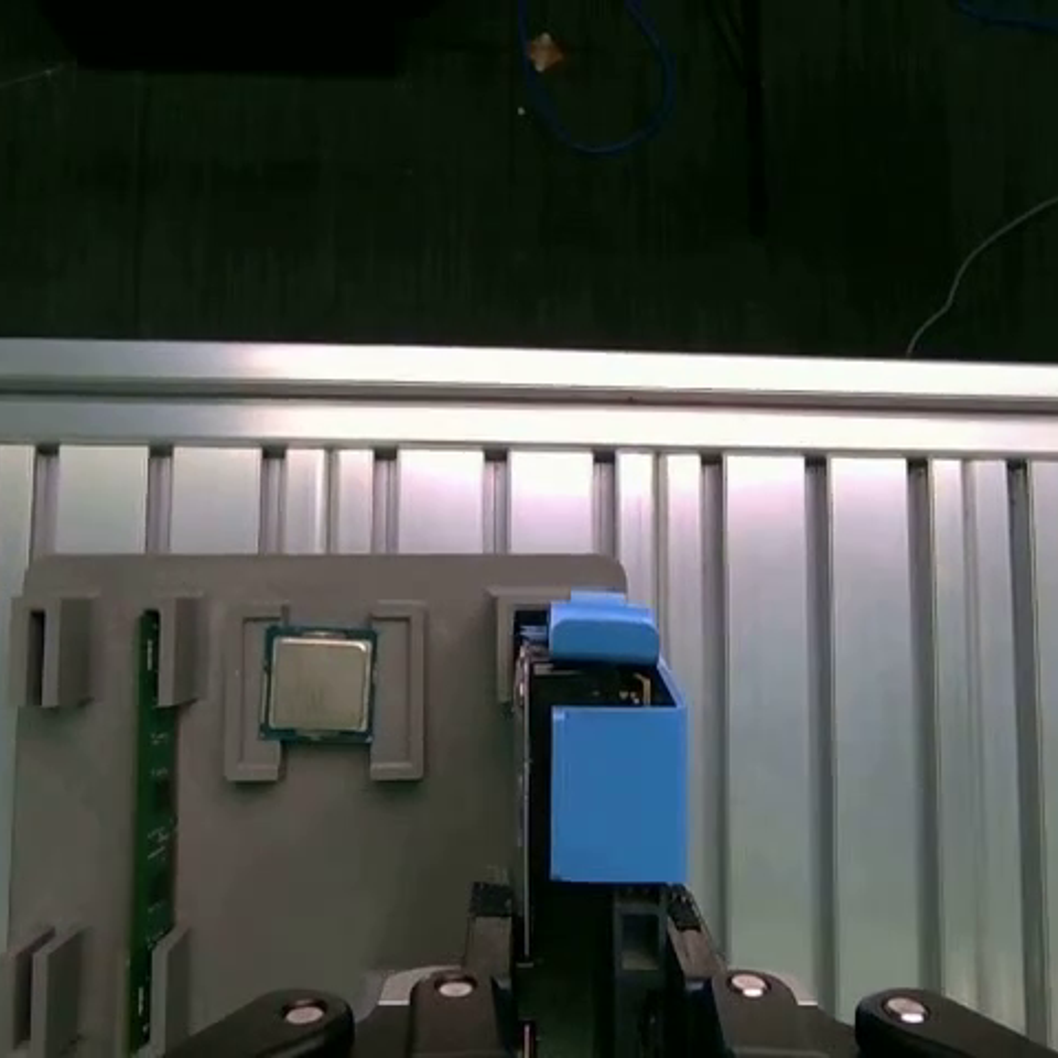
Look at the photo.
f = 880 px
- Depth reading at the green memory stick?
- about 27.5 cm
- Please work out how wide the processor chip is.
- about 3.4 cm
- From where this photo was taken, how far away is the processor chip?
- about 28.5 cm
